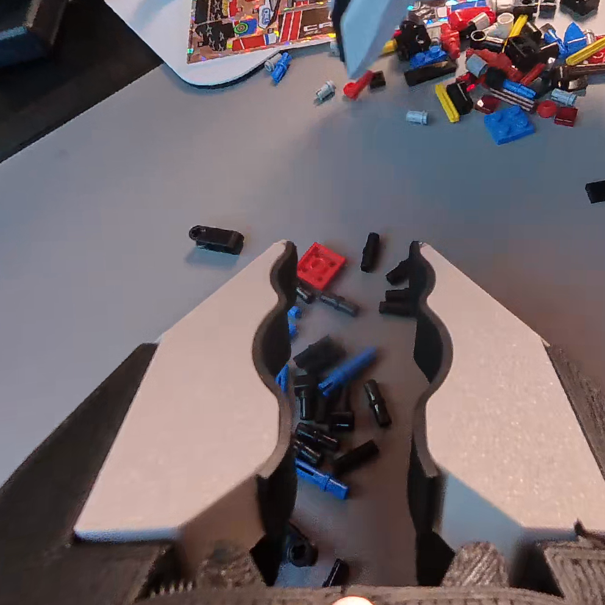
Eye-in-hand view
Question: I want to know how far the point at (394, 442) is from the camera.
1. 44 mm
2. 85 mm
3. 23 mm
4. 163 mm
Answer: 4. 163 mm

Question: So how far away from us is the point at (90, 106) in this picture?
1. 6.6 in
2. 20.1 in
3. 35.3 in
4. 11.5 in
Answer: 4. 11.5 in

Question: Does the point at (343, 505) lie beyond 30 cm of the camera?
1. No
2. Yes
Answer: 1. No

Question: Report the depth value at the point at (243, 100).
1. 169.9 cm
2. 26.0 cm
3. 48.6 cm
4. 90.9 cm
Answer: 2. 26.0 cm

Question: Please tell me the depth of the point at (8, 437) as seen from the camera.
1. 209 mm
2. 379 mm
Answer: 1. 209 mm

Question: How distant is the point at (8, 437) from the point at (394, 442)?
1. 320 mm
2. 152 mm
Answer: 2. 152 mm

